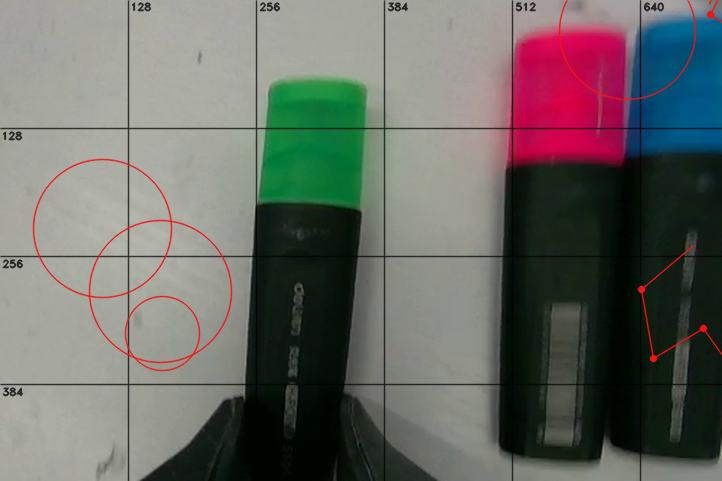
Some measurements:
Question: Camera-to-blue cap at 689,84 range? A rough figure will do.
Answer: Estimated at 13 centimetres.

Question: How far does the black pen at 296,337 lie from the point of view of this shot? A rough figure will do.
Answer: That's 14 centimetres.

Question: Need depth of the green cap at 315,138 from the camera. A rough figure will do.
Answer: I'd say 14 centimetres.

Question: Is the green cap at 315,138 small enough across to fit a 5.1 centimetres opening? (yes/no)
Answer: yes

